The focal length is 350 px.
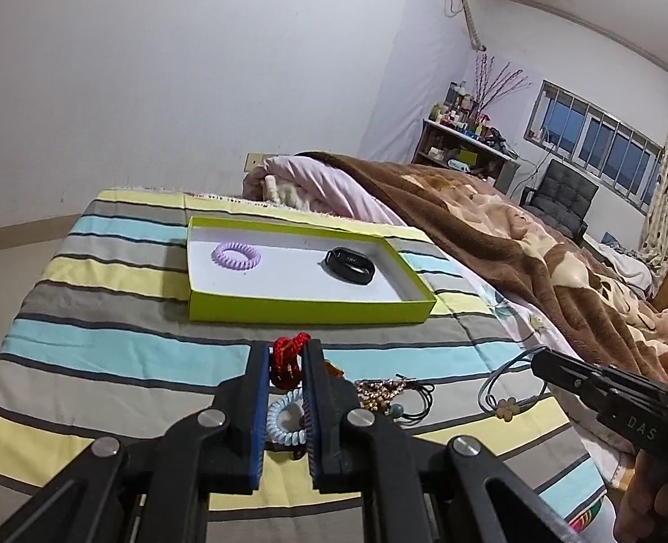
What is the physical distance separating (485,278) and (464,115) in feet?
7.547

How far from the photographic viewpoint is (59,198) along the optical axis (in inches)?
38.64

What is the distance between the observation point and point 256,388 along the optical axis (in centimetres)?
8.6

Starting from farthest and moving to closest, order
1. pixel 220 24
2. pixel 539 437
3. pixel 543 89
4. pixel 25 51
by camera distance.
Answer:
1. pixel 543 89
2. pixel 220 24
3. pixel 25 51
4. pixel 539 437

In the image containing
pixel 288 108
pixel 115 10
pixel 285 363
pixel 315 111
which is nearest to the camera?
pixel 285 363

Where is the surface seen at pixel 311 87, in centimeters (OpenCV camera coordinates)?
(-8.8, -91.4, 155.1)

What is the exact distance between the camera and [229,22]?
3.491 feet

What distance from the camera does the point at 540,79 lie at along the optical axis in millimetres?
2100

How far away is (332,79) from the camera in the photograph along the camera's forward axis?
1.615 m

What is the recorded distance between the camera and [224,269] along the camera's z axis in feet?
1.232

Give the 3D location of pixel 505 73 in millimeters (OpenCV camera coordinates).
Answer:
(1480, -1581, 2267)

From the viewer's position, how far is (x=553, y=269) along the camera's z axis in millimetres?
793

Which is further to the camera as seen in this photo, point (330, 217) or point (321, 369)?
point (330, 217)

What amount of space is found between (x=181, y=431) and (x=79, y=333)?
24.3 cm

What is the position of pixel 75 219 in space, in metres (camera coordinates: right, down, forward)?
(-0.993, -0.201, 1.062)

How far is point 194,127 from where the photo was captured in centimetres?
125.1

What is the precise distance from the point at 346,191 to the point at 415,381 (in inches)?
21.83

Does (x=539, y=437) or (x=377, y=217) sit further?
(x=377, y=217)

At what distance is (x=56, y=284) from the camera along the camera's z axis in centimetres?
25.7

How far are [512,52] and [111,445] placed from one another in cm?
319.5

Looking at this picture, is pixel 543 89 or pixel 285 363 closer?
pixel 285 363

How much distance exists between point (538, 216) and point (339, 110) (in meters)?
1.476

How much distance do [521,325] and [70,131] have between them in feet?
4.738
